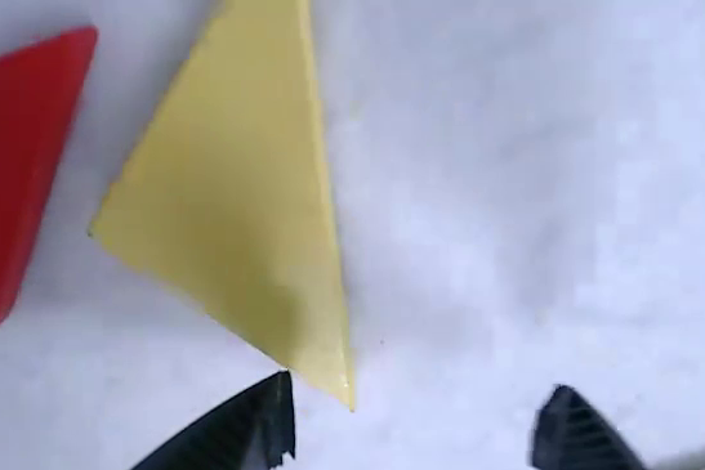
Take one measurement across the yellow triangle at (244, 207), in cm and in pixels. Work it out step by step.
Actual size ≈ 5.0 cm
Opposite edges: (92, 225), (330, 197)
Apparent size = √((330 − 92)² + (225 − 197)²) = 240 px
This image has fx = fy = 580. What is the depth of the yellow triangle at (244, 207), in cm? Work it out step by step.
Distance = focal length × actual size / apparent size = 580 × 5.0 / 240 = 12.1 cm
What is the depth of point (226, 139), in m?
0.112
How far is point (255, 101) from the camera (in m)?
0.108
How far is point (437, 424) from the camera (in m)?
0.151
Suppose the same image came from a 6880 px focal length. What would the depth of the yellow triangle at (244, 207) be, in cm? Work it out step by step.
Distance = focal length × actual size / apparent size = 6880 × 5.0 / 240 = 143.3 cm
